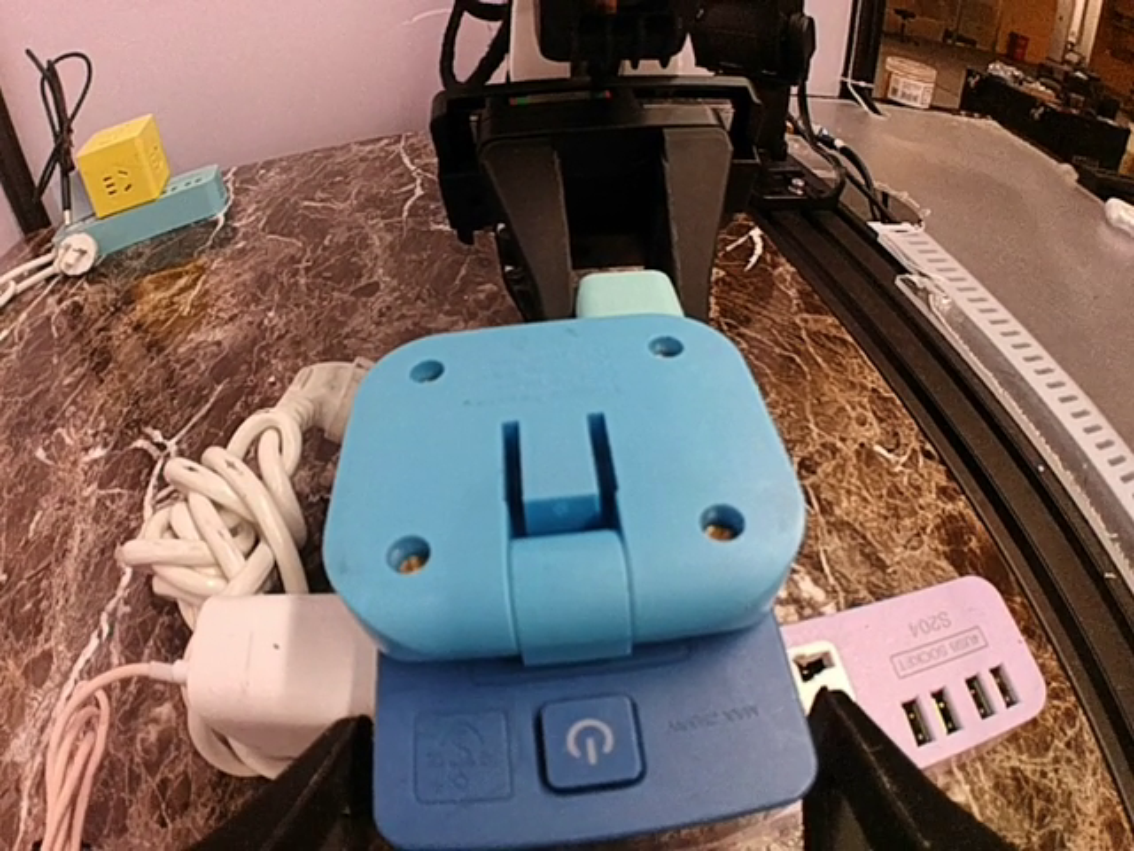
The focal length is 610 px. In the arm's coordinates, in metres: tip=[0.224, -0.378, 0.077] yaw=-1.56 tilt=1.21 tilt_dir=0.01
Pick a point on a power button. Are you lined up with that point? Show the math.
Power button: pixel (592, 749)
Spot straight below the gripper: (566, 750)
Error right in the picture ≈ 0.003 m
Error up in the picture ≈ -0.008 m
Picture right, in the arm's axes = (cos(yaw), sin(yaw)) = (cos(-1.56), sin(-1.56)) = (0.011, -1.000)
Picture up, in the arm's axes = (-sin(yaw), cos(yaw)) = (1.000, 0.011)
Move = error right · picture right + error up · picture up = 0.003 · (0.011, -1.000) + (-0.008) · (1.000, 0.011) = (-0.008, -0.003) m
Goal = tip + move = (0.224, -0.378) + (-0.008, -0.003) = (0.216, -0.381) m
Length of the move = √((-0.008)² + (-0.003)²) = 0.009 m
Lined up (within 0.02 m)? 0.009 < 0.02, so yes
